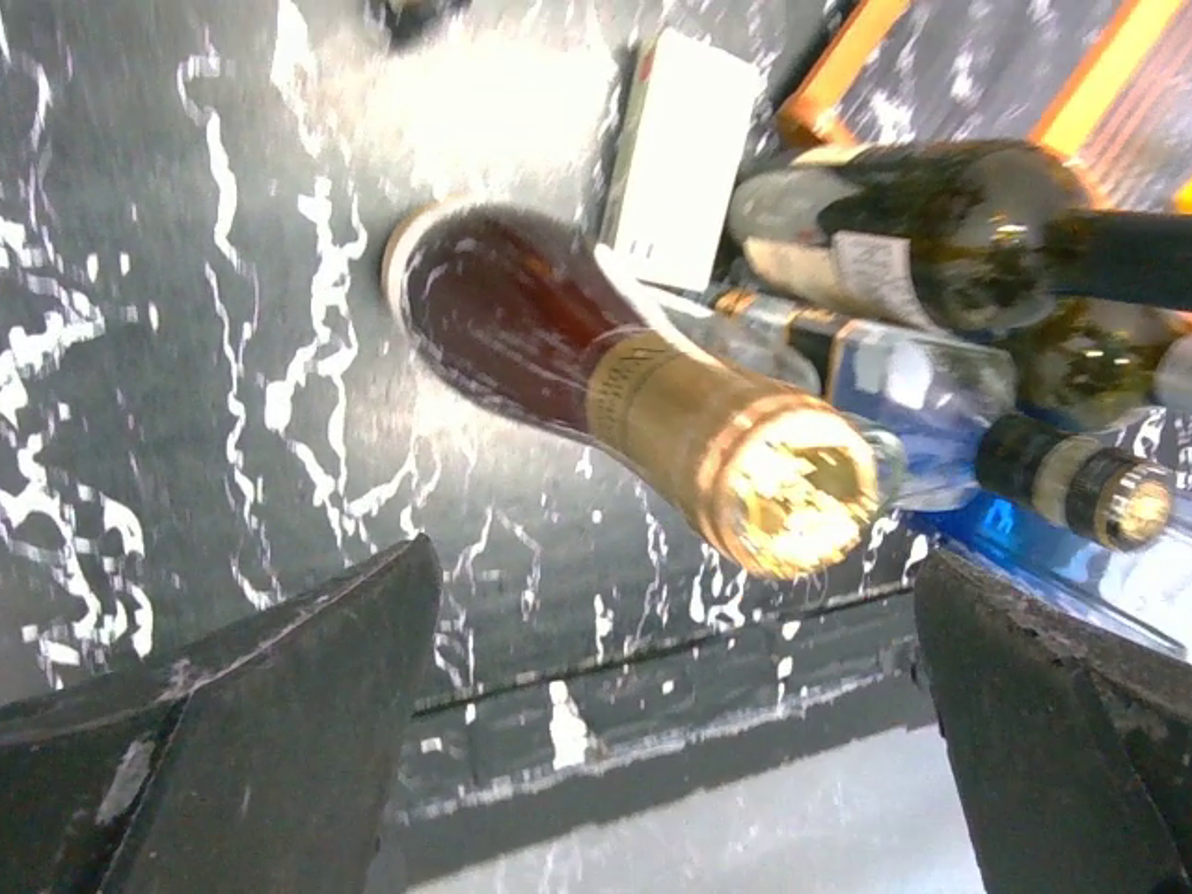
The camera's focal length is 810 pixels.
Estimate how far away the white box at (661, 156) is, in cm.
40.8
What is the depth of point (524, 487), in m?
0.45
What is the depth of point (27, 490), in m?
0.35
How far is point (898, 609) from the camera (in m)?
0.60
